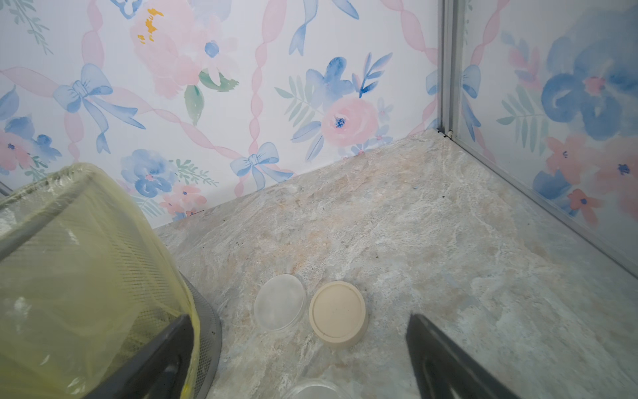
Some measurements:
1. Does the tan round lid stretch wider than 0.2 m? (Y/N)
N.
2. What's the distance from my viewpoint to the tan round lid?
~0.312 m.
